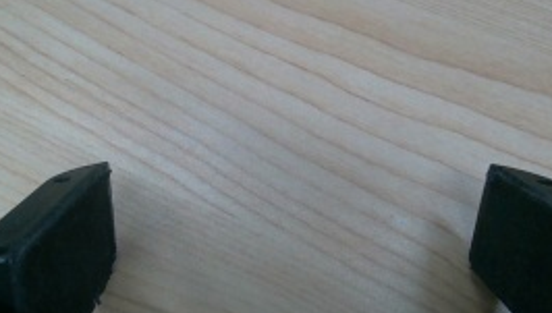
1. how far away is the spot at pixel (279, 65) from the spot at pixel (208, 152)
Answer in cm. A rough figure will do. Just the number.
3
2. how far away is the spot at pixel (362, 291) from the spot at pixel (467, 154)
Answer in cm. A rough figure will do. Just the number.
5
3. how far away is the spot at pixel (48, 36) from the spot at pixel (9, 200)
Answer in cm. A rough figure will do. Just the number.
5
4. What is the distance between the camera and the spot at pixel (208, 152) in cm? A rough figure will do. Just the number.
12
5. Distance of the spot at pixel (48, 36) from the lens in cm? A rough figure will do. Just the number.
13
